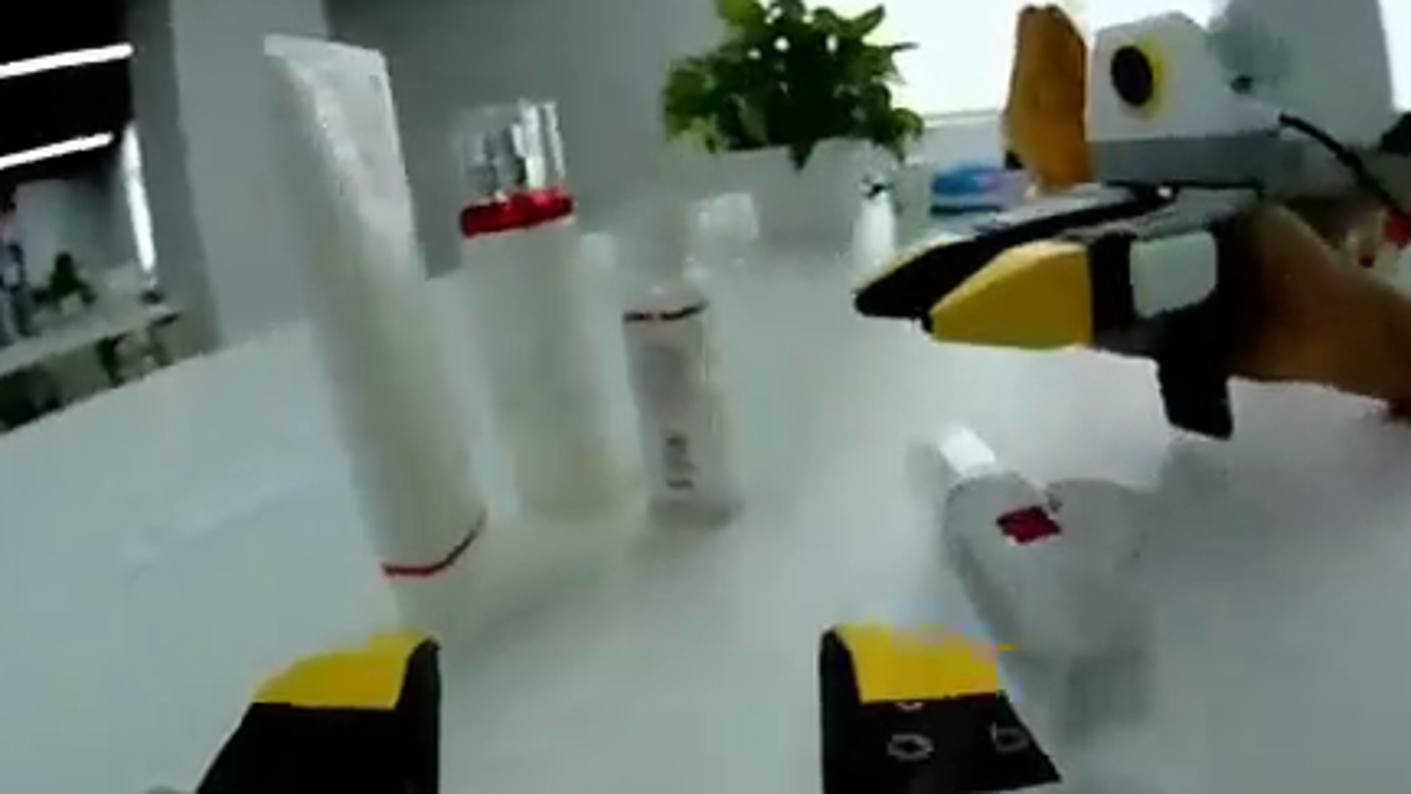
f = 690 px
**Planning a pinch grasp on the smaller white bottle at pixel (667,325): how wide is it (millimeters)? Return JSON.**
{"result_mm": 29}

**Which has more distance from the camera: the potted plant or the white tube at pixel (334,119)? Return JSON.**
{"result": "potted plant"}

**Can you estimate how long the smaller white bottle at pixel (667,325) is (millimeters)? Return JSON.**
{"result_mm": 119}

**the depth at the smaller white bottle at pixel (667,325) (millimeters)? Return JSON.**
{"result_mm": 241}

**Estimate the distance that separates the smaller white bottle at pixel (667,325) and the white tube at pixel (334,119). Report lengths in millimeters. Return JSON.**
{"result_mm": 130}

